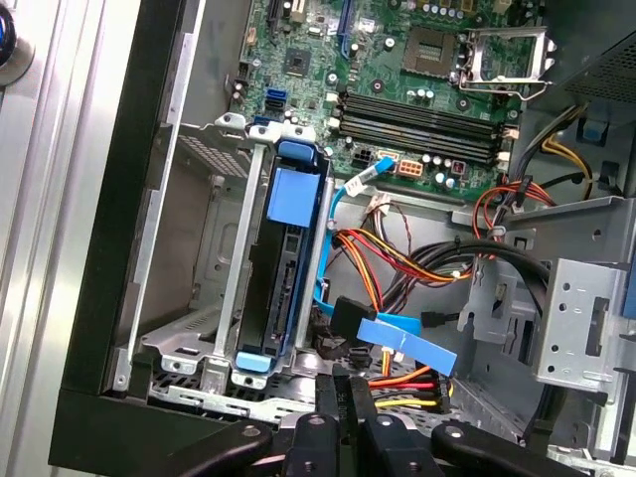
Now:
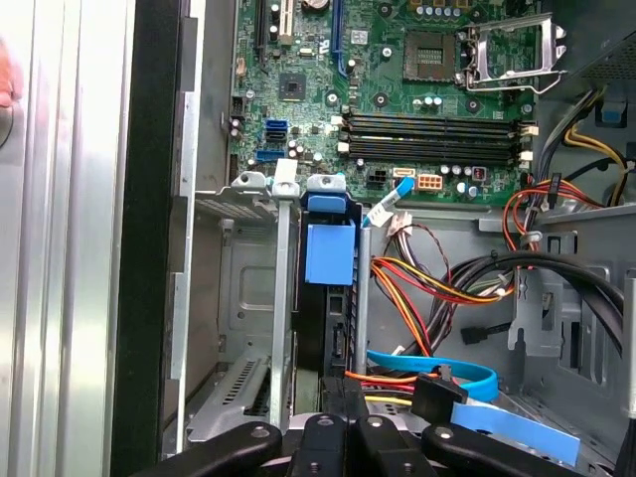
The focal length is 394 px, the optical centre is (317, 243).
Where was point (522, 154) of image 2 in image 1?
[500, 154]
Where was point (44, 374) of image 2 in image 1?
[26, 295]
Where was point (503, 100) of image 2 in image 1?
[491, 103]
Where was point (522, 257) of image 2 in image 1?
[481, 246]
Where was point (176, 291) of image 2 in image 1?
[150, 205]
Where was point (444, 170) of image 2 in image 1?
[426, 159]
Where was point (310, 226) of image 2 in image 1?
[279, 169]
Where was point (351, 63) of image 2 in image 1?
[354, 47]
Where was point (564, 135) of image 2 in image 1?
[542, 143]
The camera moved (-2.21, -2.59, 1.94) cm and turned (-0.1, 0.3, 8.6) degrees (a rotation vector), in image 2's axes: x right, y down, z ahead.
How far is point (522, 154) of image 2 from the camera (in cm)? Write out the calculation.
Match in image 1: (500, 154)
Lens distortion: small
Corrected for the turn = (500, 154) rotated by (0.1, -0.3, -8.6) degrees = (482, 127)
Disparity in x = 482 - 522 = -40 px
Pixels from centre = 482 - 317 = 165 px
Depth = (focal length * move right - pixels from centre * move ahead) / disparity = (394 * (-2.21) - 165 * 1.94) / (-40) = (-870.74 - 320.1) / (-40) = -1190.84 / (-40) = 29.8 cm
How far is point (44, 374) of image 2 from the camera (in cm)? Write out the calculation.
Match in image 1: (26, 295)
Lens distortion: small
Corrected for the turn = (26, 295) rotated by (0.1, -0.3, -8.6) degrees = (34, 338)
Disparity in y = 338 - 374 = -36 px
Pixels from centre = 338 - 243 = 95 px
Depth = (focal length * move down - pixels from centre * move ahead) / disparity = (394 * (-2.59) - 95 * 1.94) / (-36) = (-1020.46 - 184.3) / (-36) = -1204.76 / (-36) = 33.5 cm
